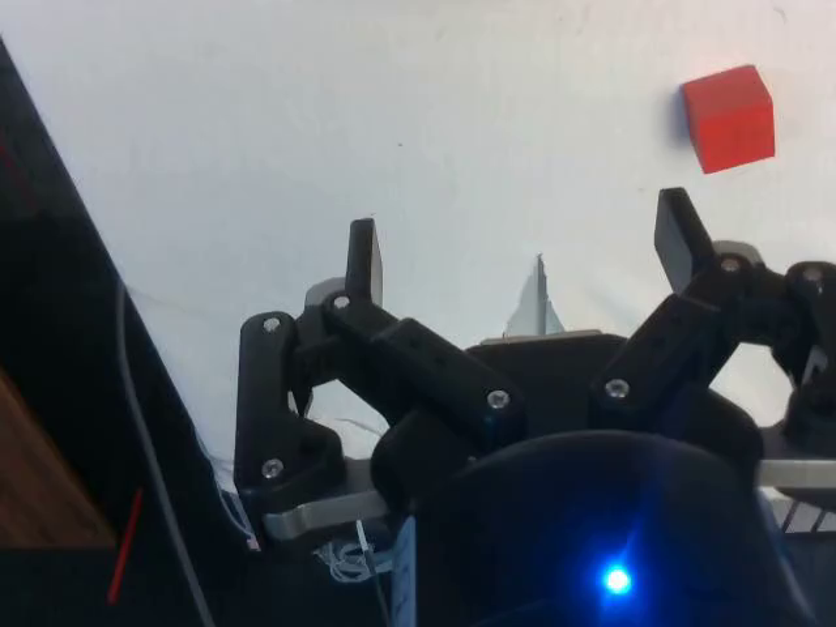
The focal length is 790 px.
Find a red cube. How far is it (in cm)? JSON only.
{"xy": [729, 119], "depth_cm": 53.8}
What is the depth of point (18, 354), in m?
1.222
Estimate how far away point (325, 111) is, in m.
0.593
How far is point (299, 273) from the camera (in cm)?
71.5
